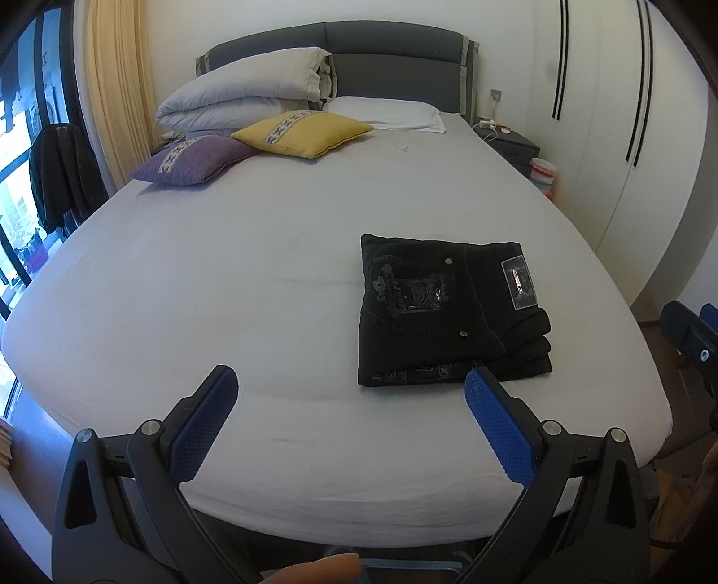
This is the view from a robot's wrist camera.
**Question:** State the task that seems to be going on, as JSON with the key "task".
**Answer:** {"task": "folding or handling a black garment on a bed"}

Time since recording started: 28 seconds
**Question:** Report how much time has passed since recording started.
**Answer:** 28 seconds have passed since recording started.

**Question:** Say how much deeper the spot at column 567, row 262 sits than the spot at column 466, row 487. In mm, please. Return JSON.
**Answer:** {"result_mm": 252}

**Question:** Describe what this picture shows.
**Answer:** A gripper with blue-padded jaws is held over a white-sheeted bed with a folded black garment on it, pillows and cushions near the headboard, and white wardrobes to the right.

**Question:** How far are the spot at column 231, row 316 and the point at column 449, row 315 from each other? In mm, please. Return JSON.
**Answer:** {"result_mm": 292}

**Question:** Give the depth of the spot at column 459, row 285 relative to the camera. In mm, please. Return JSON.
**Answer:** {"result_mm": 349}

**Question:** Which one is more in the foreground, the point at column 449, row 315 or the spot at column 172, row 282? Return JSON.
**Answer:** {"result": "point at column 449, row 315"}

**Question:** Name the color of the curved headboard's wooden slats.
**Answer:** No slats; it's a grey padded headboard.

